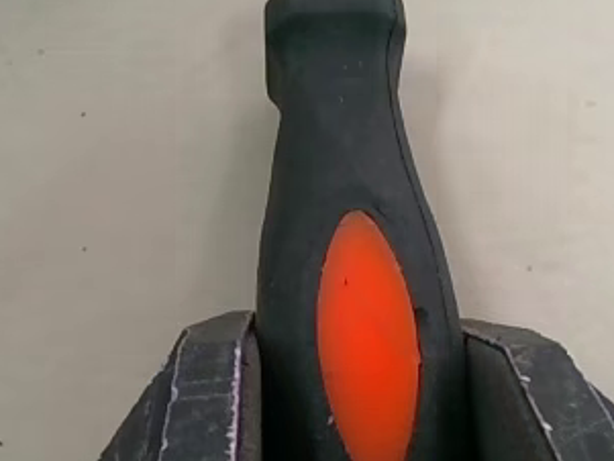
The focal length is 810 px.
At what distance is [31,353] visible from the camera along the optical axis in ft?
0.343

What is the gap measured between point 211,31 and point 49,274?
0.048 meters

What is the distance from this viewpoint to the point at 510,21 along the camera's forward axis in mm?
135

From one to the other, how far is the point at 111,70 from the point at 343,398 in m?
0.070

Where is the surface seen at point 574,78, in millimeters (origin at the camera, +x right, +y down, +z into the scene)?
(41, -23, 129)

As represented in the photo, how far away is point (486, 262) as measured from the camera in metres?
0.110

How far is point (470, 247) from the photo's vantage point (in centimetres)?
11.1

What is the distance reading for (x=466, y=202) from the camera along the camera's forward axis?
11.5cm

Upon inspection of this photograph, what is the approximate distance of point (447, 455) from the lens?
8.3 centimetres

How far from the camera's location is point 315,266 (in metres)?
0.095

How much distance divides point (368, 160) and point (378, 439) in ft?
0.124

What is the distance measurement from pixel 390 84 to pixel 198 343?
0.047 meters

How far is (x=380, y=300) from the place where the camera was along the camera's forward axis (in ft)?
0.300

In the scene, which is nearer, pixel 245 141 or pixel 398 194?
pixel 398 194

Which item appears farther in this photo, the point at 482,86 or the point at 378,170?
the point at 482,86

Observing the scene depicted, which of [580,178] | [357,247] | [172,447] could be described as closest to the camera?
[172,447]

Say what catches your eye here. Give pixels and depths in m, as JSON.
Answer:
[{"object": "black-and-orange screwdriver", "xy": [360, 239], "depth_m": 0.097}]

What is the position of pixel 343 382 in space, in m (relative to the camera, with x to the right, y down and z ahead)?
(0.004, 0.016, 0.086)
